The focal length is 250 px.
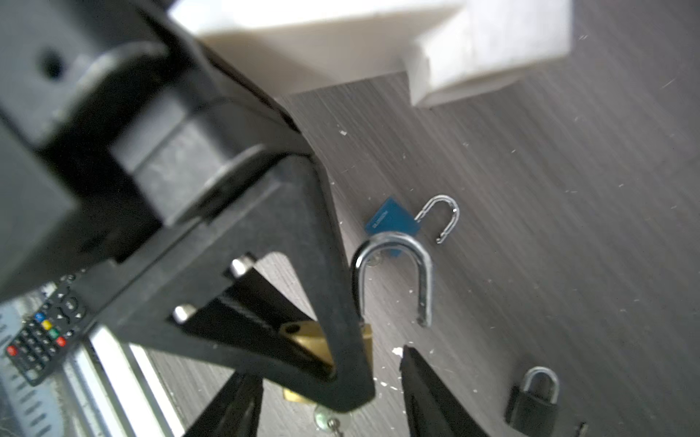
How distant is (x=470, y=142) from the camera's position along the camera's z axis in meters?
0.23

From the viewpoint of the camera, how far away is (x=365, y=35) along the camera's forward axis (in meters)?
0.06

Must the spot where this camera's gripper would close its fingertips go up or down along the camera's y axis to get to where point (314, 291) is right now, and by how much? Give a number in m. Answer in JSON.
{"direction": "up", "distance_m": 0.033}

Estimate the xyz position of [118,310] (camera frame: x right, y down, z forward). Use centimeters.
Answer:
(-5.3, 2.1, 6.1)

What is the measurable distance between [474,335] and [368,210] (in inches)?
5.36

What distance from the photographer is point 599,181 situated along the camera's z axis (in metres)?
0.22

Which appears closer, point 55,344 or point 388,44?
point 388,44

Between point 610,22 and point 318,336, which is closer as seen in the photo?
point 318,336

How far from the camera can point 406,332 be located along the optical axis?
214 millimetres

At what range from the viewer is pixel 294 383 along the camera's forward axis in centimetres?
8.1

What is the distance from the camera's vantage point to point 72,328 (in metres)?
0.22

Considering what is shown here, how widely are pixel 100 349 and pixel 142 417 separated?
71mm

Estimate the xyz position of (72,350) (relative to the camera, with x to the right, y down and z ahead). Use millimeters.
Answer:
(-244, 113, 228)

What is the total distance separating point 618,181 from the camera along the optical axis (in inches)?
8.51

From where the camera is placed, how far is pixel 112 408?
8.87 inches

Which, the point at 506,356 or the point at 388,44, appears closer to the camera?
the point at 388,44

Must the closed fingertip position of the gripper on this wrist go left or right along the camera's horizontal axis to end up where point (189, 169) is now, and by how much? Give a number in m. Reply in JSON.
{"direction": "left", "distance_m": 0.021}

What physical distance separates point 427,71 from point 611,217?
26.5cm

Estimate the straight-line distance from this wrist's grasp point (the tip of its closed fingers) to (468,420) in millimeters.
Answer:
48

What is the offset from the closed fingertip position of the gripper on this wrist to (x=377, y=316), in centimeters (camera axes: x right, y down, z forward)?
(3.9, 2.9, 12.3)

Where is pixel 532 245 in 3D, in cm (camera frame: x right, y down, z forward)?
(17.5, 2.0, 21.5)

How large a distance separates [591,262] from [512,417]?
0.14 m

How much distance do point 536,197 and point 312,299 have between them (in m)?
0.24

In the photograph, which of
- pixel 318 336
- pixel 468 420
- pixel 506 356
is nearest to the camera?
pixel 468 420

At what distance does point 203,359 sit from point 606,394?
0.31 metres

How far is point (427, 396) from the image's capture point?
0.07m

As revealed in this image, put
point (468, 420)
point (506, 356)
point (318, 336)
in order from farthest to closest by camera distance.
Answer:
point (506, 356) → point (318, 336) → point (468, 420)
